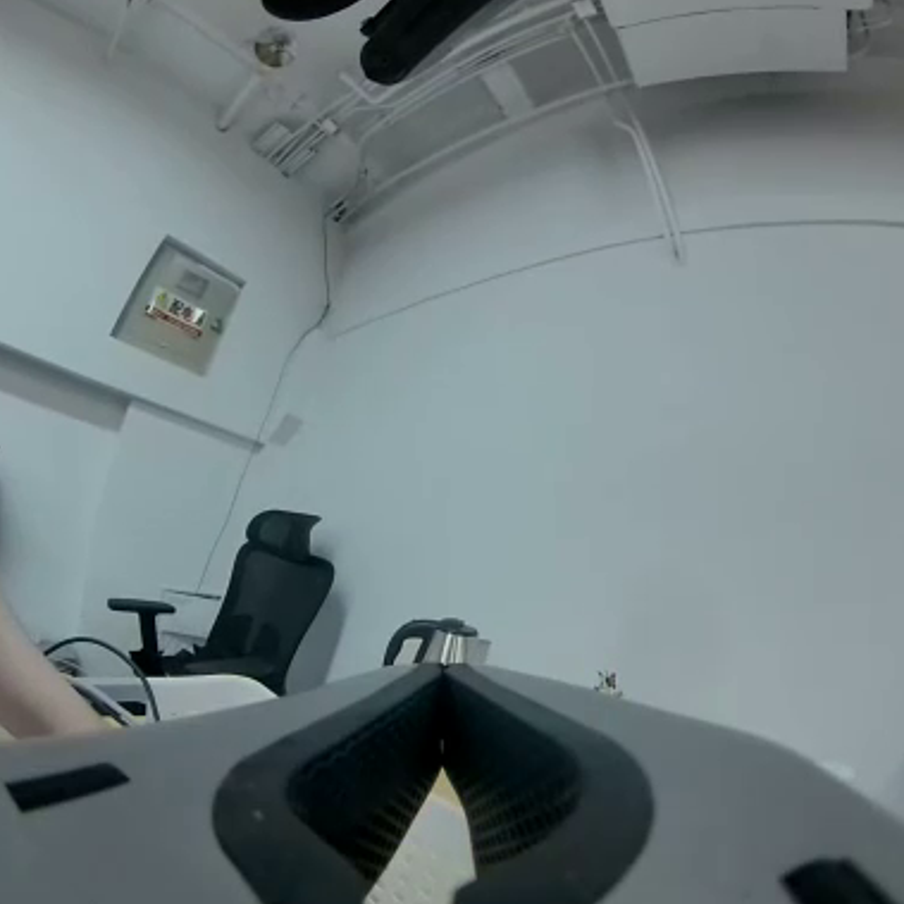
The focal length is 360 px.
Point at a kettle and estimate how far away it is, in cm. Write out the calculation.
Location: (449, 642)
Edges: (392, 641), (487, 641)
Apparent size = 487 - 392 = 95 px
Actual size: about 20.0 cm
Depth = focal length * actual size / apparent size = 360 * 20.0 / 95 = 75.8 cm
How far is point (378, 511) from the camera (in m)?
1.250
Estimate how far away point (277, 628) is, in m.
1.120
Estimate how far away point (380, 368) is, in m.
1.442
